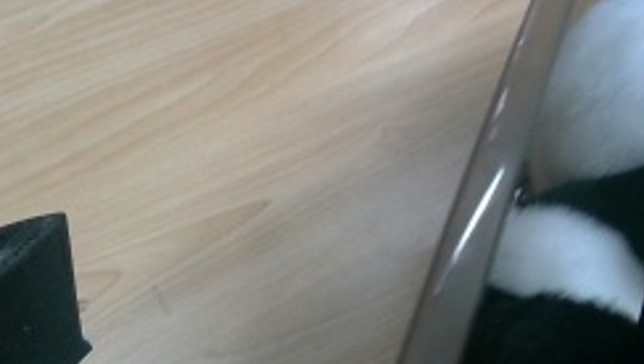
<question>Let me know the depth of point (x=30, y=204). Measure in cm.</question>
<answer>I'd say 25.2 cm.</answer>
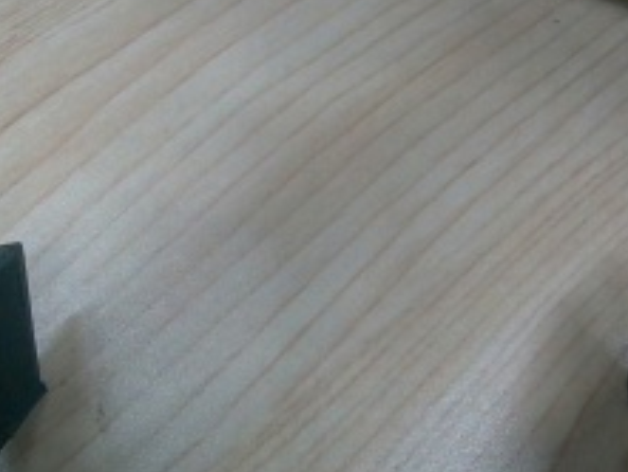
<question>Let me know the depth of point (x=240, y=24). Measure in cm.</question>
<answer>I'd say 12.8 cm.</answer>
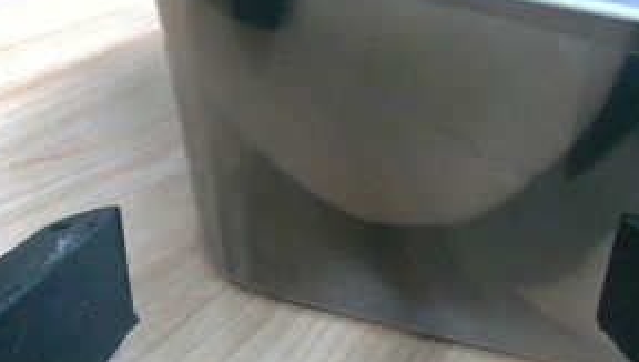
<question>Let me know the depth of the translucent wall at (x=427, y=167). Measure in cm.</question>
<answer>I'd say 12.2 cm.</answer>
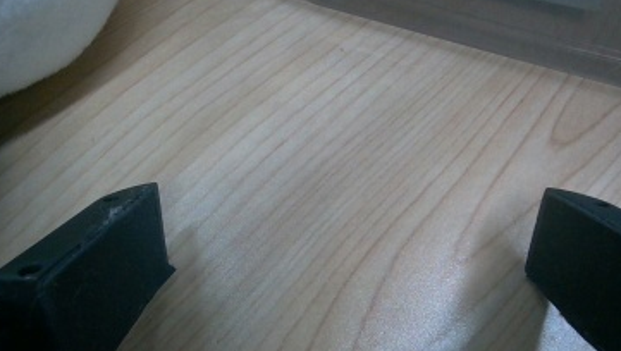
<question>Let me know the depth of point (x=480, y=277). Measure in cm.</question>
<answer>I'd say 9.3 cm.</answer>
